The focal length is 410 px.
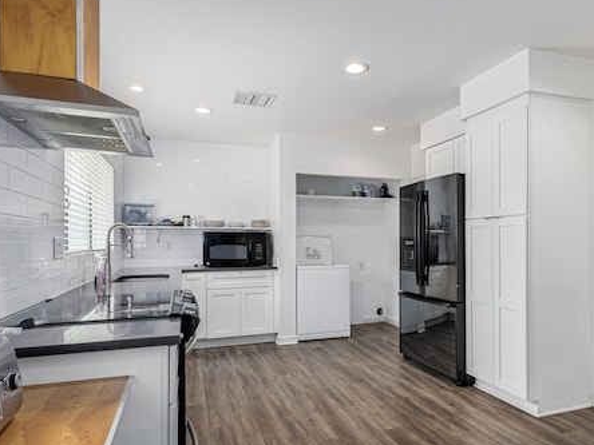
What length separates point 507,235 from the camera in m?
2.88

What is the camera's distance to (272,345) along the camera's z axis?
474 centimetres

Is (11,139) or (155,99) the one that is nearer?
(11,139)

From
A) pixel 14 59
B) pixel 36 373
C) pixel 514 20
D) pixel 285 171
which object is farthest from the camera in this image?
pixel 285 171

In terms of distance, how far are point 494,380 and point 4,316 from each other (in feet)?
10.1

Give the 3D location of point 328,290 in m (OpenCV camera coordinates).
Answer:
(0.40, 0.84, 4.92)

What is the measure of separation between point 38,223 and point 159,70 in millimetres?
1612

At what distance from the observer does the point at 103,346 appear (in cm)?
136

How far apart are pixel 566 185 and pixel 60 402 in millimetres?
3144

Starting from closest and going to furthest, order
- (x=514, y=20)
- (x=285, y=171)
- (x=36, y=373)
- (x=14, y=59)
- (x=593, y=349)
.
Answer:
(x=36, y=373)
(x=14, y=59)
(x=514, y=20)
(x=593, y=349)
(x=285, y=171)

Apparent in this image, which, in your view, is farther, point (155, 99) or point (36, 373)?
point (155, 99)

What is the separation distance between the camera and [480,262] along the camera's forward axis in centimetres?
315

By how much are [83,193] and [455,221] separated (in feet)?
9.83

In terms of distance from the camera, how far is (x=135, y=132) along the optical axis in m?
1.89

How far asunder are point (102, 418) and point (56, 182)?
1.77 metres

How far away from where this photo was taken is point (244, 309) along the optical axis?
4.77 meters

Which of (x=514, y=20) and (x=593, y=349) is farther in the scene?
(x=593, y=349)

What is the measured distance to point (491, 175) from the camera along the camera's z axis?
10.0ft

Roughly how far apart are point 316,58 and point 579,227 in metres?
2.25

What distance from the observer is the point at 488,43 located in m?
2.64

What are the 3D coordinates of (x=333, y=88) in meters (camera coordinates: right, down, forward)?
(0.32, -1.13, 3.50)

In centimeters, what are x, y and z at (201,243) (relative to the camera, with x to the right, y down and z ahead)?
(-119, 28, 524)

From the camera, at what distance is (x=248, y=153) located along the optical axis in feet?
18.1
